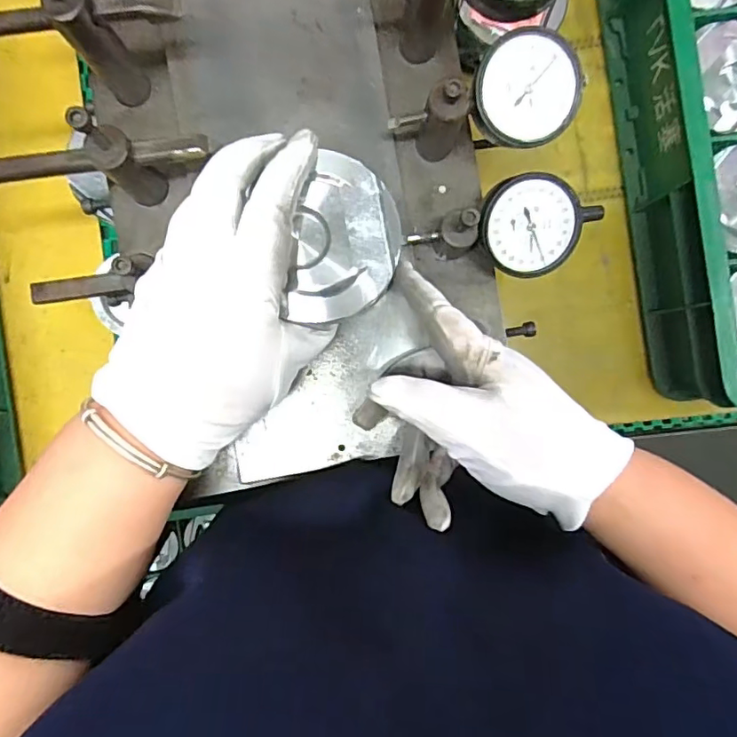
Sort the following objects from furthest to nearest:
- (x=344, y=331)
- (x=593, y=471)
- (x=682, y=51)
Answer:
(x=682, y=51)
(x=344, y=331)
(x=593, y=471)

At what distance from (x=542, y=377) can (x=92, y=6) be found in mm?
274

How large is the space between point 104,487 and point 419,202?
230 millimetres

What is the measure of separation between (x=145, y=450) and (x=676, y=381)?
1.413 feet

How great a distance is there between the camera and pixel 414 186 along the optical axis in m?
0.327

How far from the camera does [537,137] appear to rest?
28.2cm

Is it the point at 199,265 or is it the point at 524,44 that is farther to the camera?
the point at 524,44

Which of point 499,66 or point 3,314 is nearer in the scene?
point 499,66

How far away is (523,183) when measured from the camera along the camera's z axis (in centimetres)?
28.9

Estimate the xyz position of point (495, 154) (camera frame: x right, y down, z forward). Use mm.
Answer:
(115, -193, 486)

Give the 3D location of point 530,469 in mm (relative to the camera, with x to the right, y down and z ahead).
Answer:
(70, 44, 234)

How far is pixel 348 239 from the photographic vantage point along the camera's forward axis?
260 millimetres

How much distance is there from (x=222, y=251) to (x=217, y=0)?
7.16 inches

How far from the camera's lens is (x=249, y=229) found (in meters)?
0.237

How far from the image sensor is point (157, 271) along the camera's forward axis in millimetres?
247

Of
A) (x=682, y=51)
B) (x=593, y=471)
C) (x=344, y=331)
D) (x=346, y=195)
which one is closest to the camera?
(x=593, y=471)

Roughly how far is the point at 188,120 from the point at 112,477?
0.207m

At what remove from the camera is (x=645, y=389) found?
48.0 centimetres

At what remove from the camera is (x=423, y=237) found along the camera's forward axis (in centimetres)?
30.8

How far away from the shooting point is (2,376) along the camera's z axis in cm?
44.2

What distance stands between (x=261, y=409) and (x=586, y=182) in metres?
0.379

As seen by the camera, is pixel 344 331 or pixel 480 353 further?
pixel 344 331

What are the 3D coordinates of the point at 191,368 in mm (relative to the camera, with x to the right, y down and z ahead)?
(-79, 0, 242)
